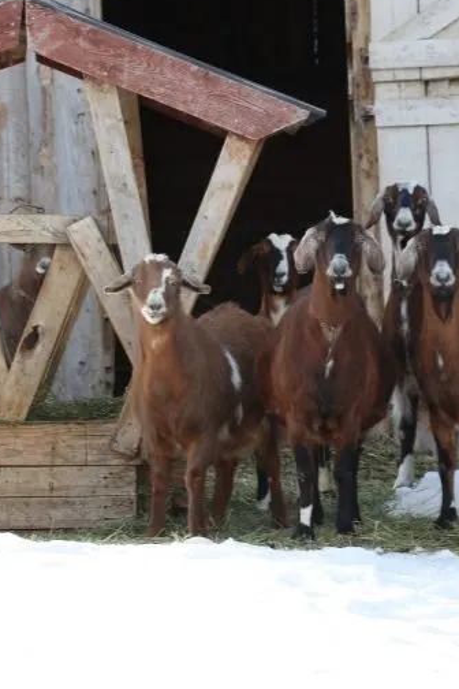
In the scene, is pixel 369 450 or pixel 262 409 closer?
pixel 262 409

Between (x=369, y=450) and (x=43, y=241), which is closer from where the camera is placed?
(x=43, y=241)

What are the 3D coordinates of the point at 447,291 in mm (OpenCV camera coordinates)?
(1166, -281, 9574)

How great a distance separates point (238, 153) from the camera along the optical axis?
974 cm

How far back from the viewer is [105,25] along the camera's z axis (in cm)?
982

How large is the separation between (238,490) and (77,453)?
1.90 meters

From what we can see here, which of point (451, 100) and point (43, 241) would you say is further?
point (451, 100)

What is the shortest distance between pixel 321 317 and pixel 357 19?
3.27 metres

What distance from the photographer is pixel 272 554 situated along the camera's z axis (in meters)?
8.72

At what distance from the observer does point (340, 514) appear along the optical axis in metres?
9.63

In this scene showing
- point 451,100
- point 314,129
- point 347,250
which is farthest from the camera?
point 314,129

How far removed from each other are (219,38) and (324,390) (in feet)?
33.9

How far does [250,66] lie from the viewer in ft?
62.4

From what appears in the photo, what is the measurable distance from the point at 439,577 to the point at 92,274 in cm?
271

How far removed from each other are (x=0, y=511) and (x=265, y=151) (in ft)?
29.9

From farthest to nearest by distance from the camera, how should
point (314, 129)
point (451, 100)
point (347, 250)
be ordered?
point (314, 129) → point (451, 100) → point (347, 250)

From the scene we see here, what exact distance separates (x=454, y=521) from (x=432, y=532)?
8.4 inches

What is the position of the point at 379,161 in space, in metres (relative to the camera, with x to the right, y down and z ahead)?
(0.99, -1.21, 11.89)

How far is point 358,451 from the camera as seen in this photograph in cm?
999

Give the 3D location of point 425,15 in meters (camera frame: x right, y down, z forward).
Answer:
(1.30, -2.18, 11.83)

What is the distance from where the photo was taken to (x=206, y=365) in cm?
971

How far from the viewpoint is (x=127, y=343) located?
9.87 metres

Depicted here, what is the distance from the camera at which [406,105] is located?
38.8ft
